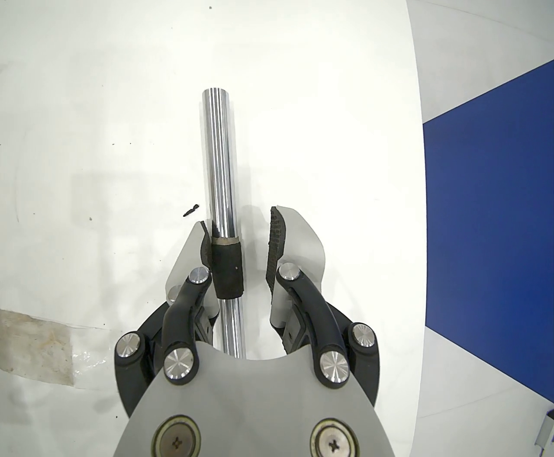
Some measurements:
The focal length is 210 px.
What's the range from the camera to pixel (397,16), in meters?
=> About 0.124 m
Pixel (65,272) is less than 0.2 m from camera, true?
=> Yes
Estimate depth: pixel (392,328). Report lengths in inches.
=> About 5.5 in
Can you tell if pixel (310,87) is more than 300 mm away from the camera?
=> No
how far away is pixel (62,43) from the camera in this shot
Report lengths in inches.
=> About 4.5 in
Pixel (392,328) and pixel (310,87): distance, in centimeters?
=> About 16.9 cm
